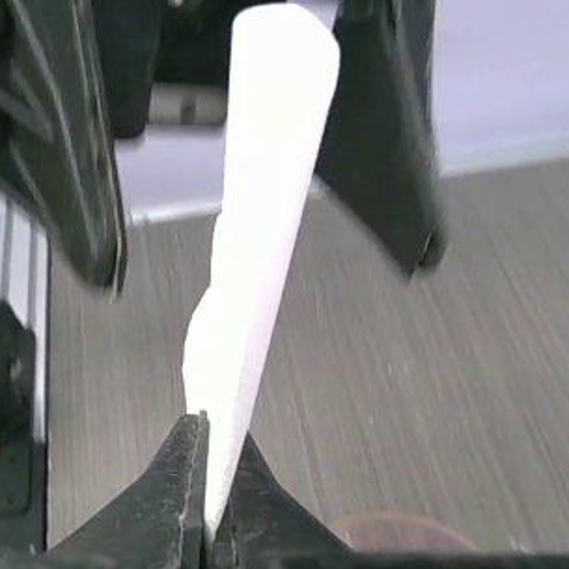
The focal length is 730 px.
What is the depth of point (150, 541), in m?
0.084
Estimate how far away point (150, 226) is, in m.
0.809
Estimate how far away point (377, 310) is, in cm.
71.1
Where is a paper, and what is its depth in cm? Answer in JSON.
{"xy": [282, 49], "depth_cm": 8.1}
